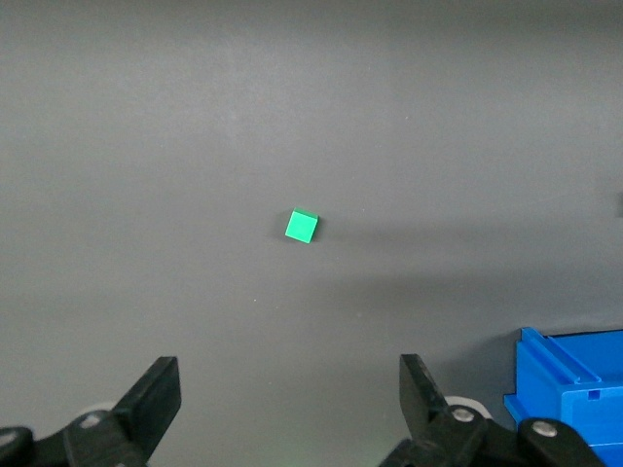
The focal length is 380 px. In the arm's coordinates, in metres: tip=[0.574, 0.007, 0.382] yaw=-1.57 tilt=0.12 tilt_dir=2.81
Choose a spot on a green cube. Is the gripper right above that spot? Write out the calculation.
Green cube: pixel (302, 226)
Going straight down, the gripper lands at: (317, 226)
Gap right in the picture ≈ -0.021 m
Gap up in the picture ≈ 0.007 m
Picture right, in the arm's axes = (cos(yaw), sin(yaw)) = (cos(-1.57), sin(-1.57)) = (0.001, -1.000)
Picture up, in the arm's axes = (-sin(yaw), cos(yaw)) = (1.000, 0.001)
Move = gap right × picture right + gap up × picture up = -0.021 × (0.001, -1.000) + 0.007 × (1.000, 0.001) = (0.007, 0.021) m
Goal = tip + move = (0.574, 0.007) + (0.007, 0.021) = (0.581, 0.028) m
Length of the move = √(0.007² + 0.021²) = 0.022 m
Lined up (within 0.02 m)? 0.022 ≥ 0.02, so no
